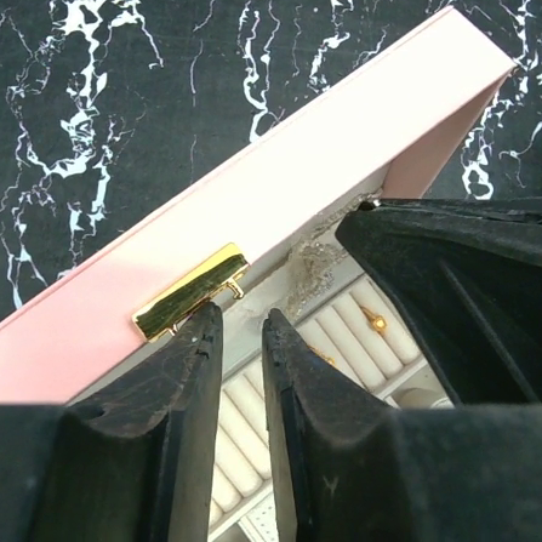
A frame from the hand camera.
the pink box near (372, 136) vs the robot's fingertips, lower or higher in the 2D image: Higher
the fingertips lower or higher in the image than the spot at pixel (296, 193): Lower
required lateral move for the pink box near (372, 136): Right
